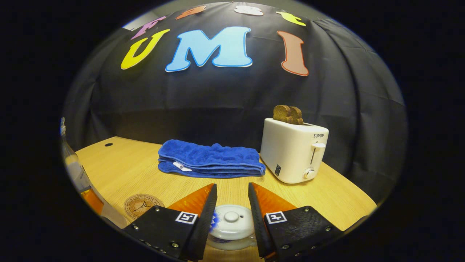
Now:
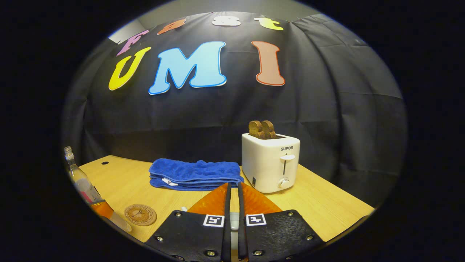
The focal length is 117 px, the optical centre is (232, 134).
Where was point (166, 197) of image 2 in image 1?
[177, 184]
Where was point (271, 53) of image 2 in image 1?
[296, 44]
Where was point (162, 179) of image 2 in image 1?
[174, 163]
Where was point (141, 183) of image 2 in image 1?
[148, 168]
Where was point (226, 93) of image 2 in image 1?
[250, 76]
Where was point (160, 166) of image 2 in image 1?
[171, 148]
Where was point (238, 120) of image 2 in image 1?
[260, 104]
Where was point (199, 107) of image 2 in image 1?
[221, 87]
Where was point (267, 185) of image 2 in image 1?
[292, 174]
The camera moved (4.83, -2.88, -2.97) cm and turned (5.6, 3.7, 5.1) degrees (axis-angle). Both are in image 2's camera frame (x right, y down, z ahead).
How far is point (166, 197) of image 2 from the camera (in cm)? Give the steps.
Same point in image 1: (177, 184)
Lens distortion: too large to triangulate
Estimated depth ≈ 23.8 cm
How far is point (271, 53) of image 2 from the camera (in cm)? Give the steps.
Same point in image 1: (296, 44)
Lens distortion: too large to triangulate
Estimated depth ≈ 45.2 cm
